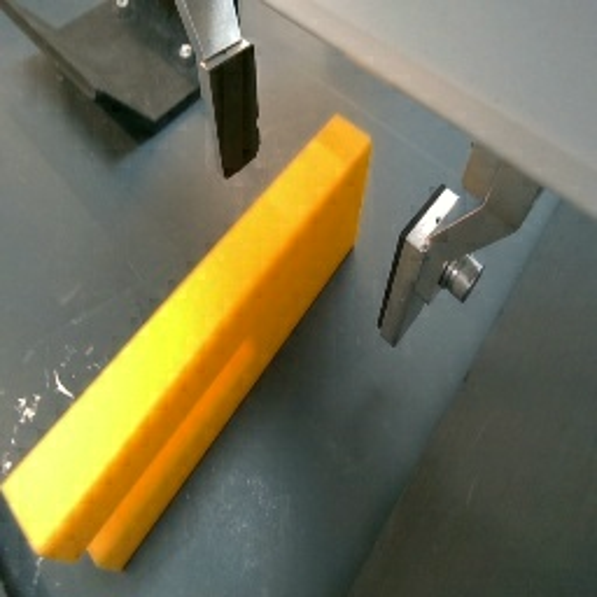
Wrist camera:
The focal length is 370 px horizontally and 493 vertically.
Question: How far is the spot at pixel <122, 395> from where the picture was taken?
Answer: 0.105 m.

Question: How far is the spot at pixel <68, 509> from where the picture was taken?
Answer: 0.093 m.

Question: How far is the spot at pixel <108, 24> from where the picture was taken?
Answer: 0.268 m.

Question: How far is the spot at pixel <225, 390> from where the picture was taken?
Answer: 0.138 m.

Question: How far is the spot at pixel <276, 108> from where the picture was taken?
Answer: 0.240 m.

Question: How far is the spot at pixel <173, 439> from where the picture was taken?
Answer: 0.122 m.

